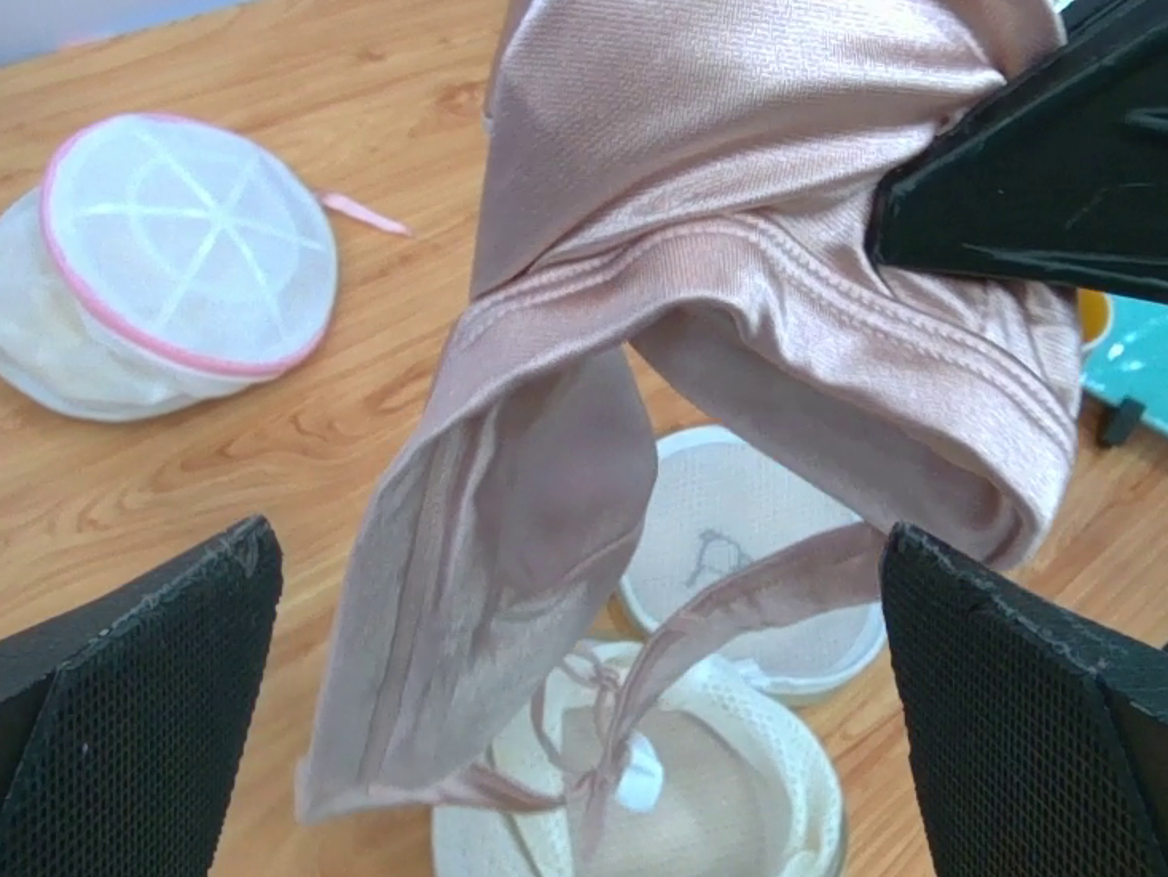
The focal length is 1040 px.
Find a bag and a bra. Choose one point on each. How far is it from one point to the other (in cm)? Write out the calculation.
Bag: at (641, 849), depth ≈ 45.7 cm
Bra: at (698, 144), depth ≈ 13.3 cm
Gap in the image plane ≈ 22.7 cm
Depth gap = 45.7 - 13.3 = 32.4 cm
Straight-line distance = √(gap in the image plane² + depth gap²) = √(22.7² + 32.4²) = 39.6 cm
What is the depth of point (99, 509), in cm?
50.4
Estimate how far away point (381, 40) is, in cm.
73.5
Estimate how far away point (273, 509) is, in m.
0.521
